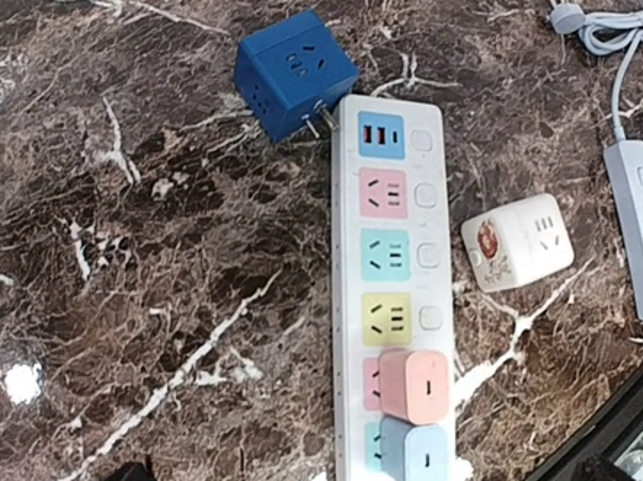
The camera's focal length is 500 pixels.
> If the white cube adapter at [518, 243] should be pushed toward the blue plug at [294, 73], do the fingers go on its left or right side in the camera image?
right
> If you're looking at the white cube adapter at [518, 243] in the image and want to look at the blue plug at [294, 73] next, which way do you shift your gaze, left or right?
left
